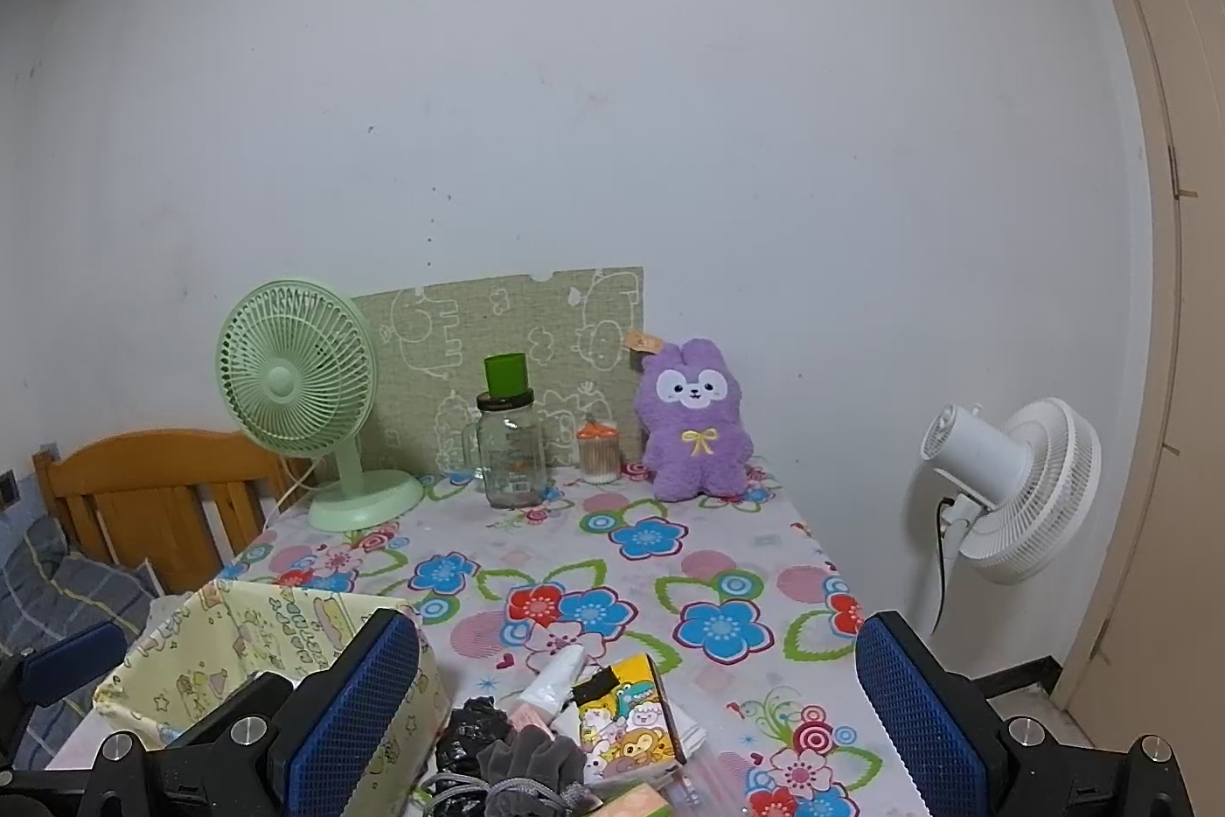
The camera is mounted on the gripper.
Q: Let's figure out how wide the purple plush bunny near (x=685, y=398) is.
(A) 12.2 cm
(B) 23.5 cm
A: A
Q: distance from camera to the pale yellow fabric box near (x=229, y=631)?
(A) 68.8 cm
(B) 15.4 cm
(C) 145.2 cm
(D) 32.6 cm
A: D
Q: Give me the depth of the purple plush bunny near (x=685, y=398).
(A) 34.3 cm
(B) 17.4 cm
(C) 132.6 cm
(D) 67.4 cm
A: D
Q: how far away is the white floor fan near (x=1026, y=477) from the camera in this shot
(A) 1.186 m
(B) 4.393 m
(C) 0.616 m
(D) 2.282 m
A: C
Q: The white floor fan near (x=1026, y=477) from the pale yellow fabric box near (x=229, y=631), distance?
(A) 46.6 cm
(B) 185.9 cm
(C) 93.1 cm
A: C
